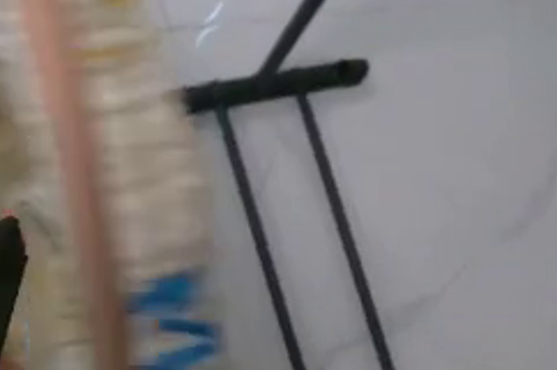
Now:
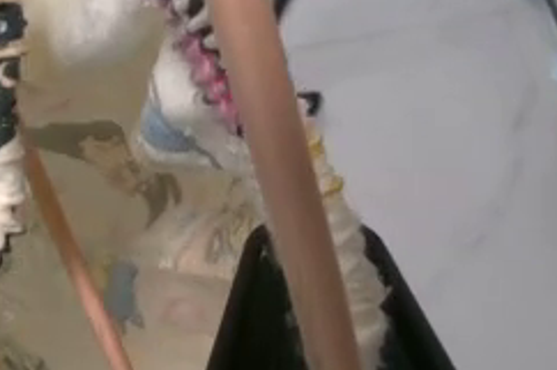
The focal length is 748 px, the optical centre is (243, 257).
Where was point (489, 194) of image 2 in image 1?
[531, 181]
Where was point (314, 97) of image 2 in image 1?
[360, 65]
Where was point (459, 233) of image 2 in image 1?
[496, 219]
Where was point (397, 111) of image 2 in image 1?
[444, 87]
